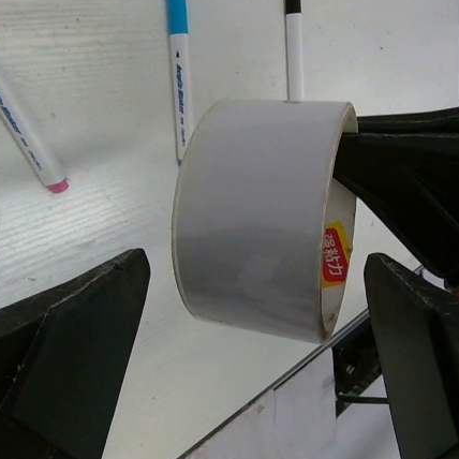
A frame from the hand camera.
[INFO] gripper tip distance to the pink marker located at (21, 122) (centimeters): 17
